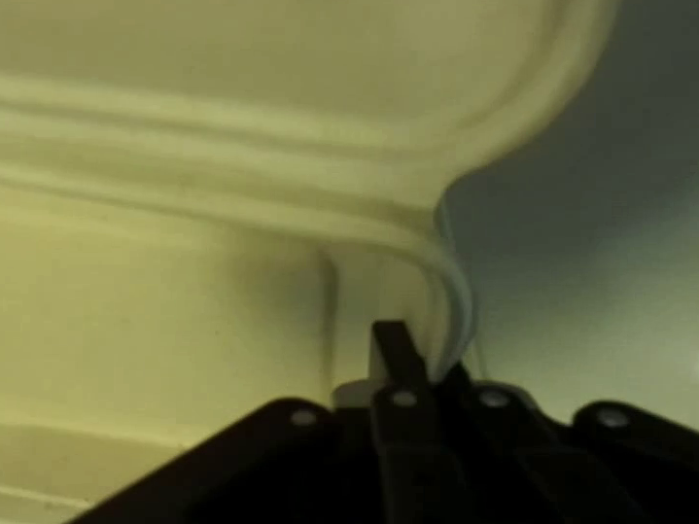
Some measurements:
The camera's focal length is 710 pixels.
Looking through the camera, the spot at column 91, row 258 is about 19.4cm away.
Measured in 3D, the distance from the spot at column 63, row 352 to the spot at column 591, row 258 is 15.8cm.
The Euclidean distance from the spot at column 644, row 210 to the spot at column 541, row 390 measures 6.8cm.
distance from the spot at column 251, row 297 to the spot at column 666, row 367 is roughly 13.0cm
